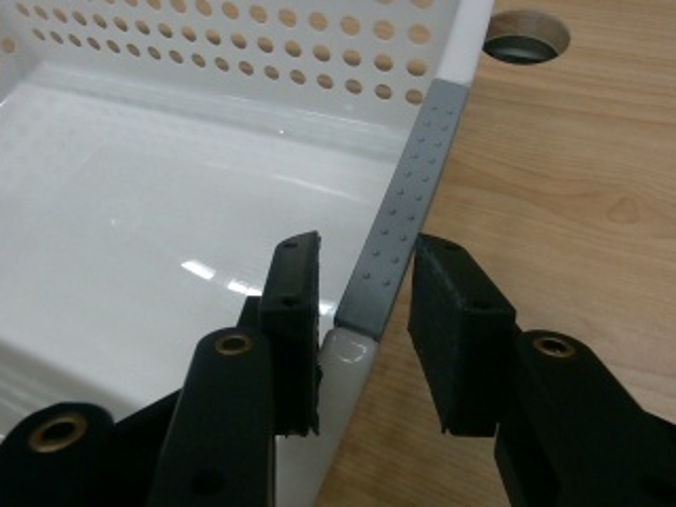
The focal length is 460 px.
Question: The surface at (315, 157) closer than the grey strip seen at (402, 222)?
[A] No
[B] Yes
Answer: A

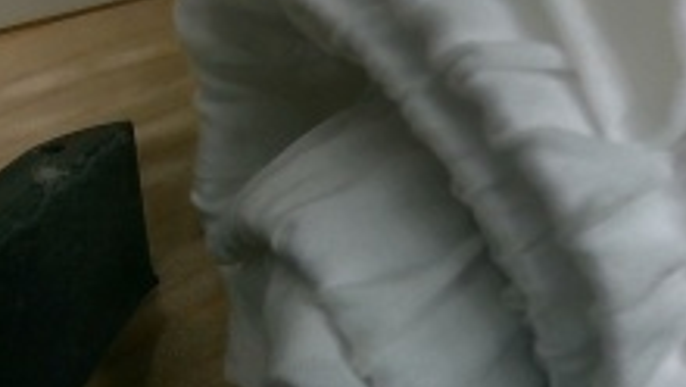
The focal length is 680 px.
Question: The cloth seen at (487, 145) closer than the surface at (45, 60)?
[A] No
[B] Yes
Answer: B

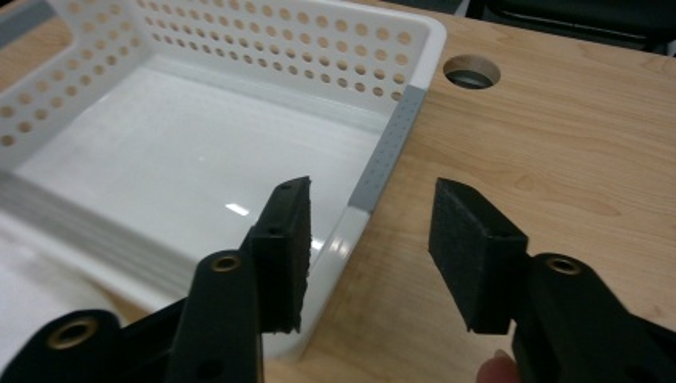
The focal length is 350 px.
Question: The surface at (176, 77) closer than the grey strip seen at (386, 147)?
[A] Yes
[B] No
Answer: B

